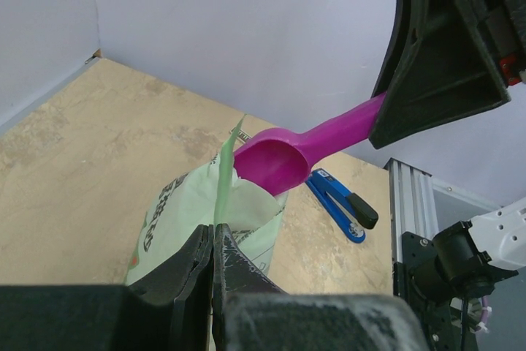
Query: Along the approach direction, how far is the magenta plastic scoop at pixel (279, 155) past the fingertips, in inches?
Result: 4.5 in or so.
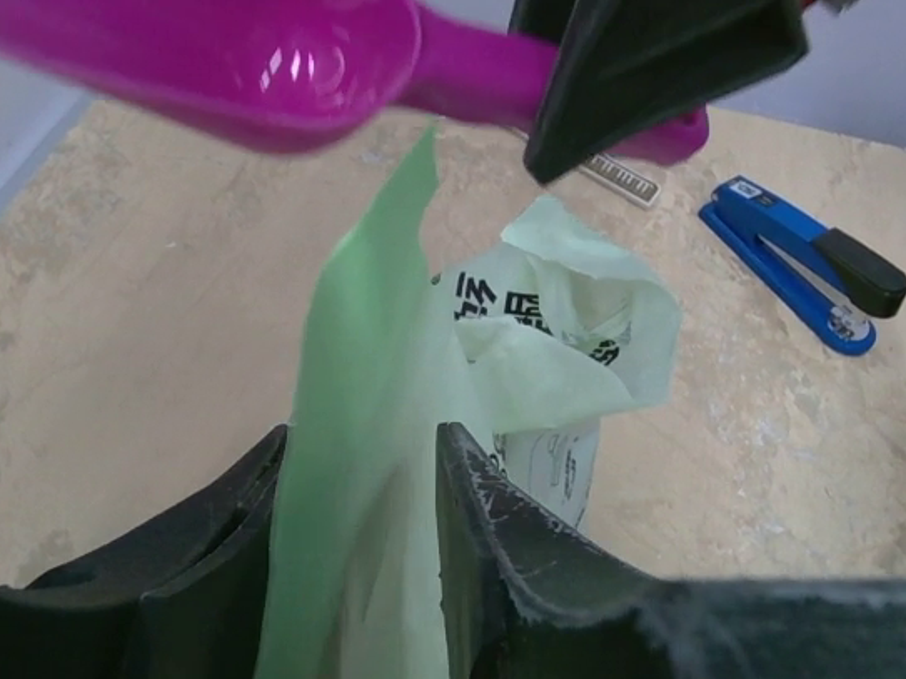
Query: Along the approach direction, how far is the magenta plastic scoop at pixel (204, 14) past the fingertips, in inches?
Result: 4.1 in or so.
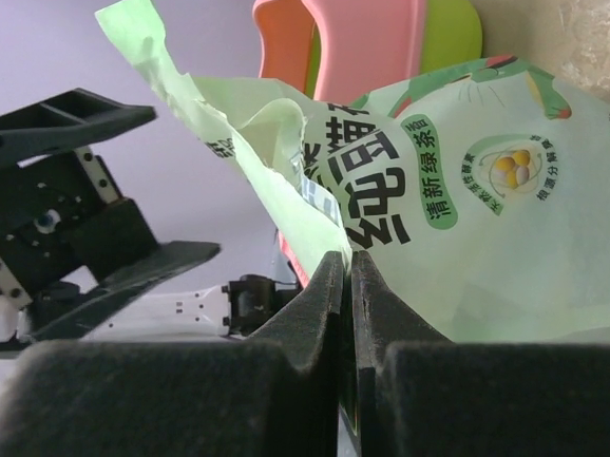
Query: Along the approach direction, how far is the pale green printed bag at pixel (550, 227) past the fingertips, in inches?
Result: 0.7 in or so.
